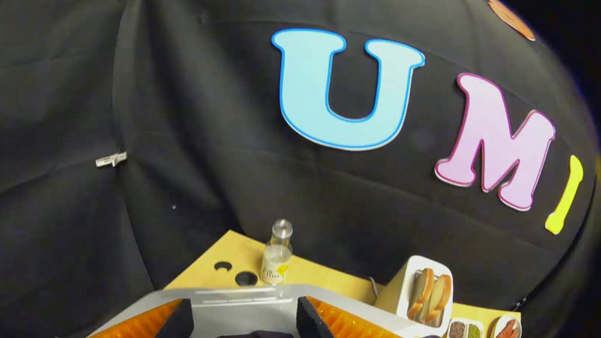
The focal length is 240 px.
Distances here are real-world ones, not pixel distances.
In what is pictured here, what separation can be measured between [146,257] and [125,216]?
0.700 feet

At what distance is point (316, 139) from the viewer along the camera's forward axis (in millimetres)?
524

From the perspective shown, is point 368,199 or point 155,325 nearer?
point 155,325

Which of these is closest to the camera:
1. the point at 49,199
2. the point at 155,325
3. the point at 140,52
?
the point at 155,325

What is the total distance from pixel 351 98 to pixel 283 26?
24.3cm

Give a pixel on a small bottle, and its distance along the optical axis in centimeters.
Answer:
(276, 255), 46.6 centimeters

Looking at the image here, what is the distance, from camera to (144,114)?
58.1cm

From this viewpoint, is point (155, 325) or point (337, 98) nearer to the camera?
point (155, 325)

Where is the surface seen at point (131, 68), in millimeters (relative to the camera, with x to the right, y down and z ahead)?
(-473, -377, 523)

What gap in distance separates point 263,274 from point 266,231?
0.157 m

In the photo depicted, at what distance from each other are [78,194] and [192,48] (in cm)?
59.1

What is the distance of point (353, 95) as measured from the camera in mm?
475

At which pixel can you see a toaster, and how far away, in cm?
[422,292], 31.8 cm

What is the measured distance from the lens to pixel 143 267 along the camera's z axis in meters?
0.724

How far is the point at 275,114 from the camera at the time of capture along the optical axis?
532 mm

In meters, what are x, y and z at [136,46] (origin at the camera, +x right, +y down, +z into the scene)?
(-0.447, -0.453, 0.500)

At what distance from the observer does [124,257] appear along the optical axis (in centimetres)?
65.3

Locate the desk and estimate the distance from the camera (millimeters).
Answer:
(218,255), 559 millimeters

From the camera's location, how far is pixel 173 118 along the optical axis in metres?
0.586

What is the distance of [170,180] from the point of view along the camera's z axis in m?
0.653
